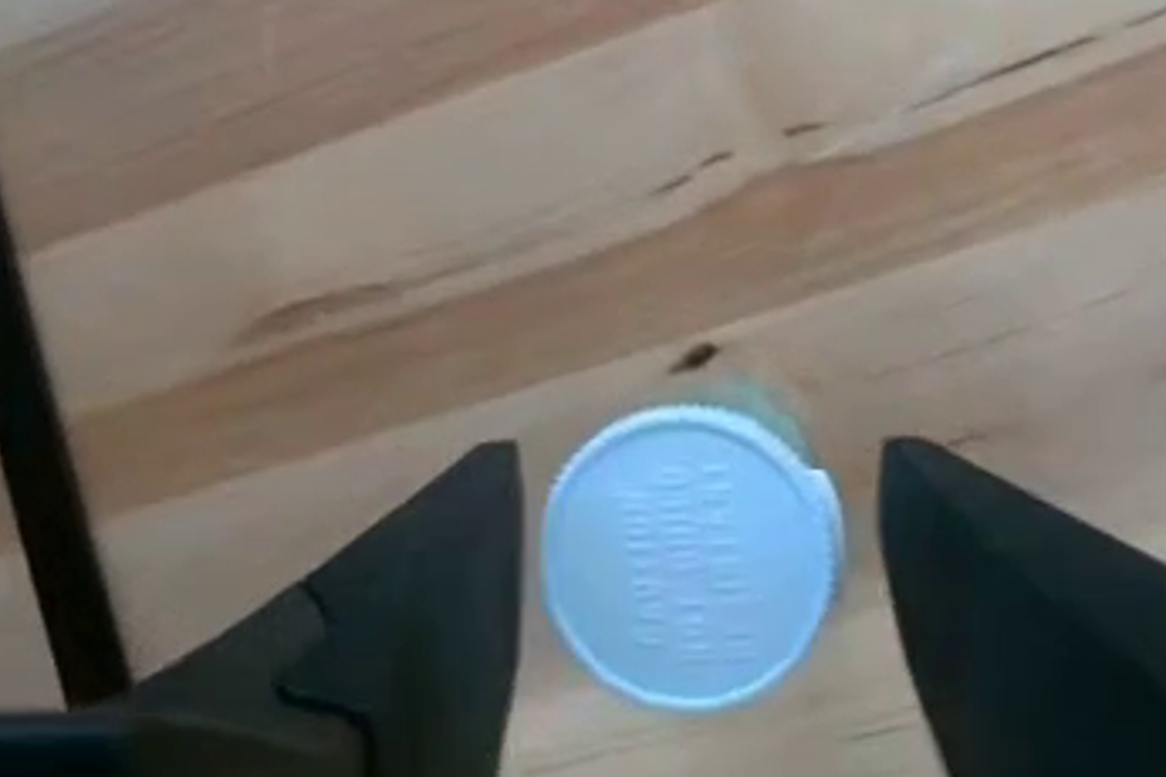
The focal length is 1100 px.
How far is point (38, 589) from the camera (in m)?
0.178
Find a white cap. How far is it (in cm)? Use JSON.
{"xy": [697, 515], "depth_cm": 9.9}
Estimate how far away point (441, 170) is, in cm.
16.8
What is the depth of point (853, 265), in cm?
15.8
